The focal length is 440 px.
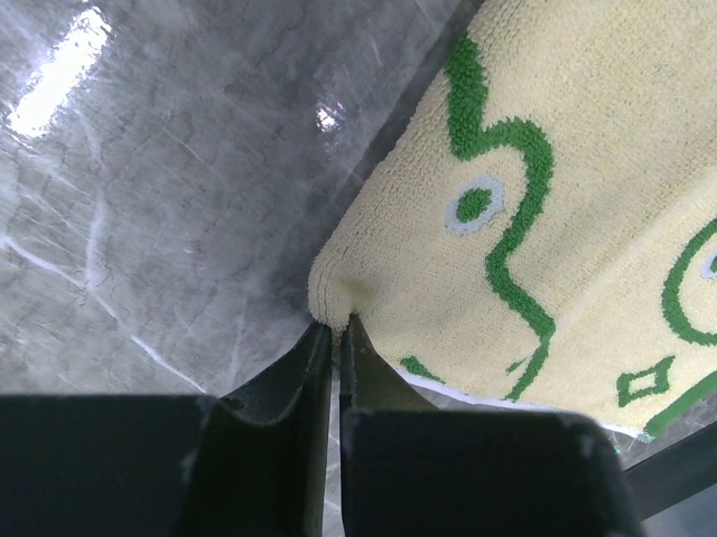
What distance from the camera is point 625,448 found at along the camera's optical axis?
10.69 inches

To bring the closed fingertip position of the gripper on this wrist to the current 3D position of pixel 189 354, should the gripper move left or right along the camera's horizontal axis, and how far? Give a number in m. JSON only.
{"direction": "left", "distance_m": 0.050}

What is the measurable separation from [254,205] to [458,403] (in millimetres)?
125

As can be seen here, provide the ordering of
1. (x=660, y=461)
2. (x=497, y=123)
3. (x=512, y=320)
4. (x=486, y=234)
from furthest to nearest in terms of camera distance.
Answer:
(x=660, y=461)
(x=512, y=320)
(x=486, y=234)
(x=497, y=123)

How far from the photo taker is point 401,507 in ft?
0.096

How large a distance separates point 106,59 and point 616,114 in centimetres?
12.7

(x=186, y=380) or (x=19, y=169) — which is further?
(x=186, y=380)

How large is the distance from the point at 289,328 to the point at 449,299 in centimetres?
5.5

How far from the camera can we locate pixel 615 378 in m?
0.210

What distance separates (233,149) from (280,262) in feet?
0.122

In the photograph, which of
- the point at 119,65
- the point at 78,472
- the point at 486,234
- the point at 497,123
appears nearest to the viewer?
the point at 78,472

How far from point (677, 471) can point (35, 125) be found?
0.442m

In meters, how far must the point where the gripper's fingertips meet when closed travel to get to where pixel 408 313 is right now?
0.024

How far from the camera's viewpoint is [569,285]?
6.17 inches

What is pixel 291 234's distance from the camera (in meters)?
0.127

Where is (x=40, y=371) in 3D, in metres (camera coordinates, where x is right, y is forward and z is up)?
(-0.099, 0.136, -0.032)

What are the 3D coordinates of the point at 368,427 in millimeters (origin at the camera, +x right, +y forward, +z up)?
(1, 33, -12)

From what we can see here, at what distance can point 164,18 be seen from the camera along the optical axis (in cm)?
8.8

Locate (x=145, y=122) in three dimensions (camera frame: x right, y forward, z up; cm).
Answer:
(-4.8, 9.9, 3.4)

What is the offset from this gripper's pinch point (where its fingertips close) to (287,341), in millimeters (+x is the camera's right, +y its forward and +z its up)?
(-18, 4, -7)

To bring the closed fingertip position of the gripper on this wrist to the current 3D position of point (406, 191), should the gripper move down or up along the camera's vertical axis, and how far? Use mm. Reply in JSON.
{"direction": "up", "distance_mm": 40}

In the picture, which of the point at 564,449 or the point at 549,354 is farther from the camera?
the point at 549,354

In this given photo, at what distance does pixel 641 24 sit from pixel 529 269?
0.074 m

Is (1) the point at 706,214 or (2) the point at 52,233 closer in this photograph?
(2) the point at 52,233

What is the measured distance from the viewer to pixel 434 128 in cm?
11.1

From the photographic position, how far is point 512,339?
0.168m

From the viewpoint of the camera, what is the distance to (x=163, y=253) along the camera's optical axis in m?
0.121
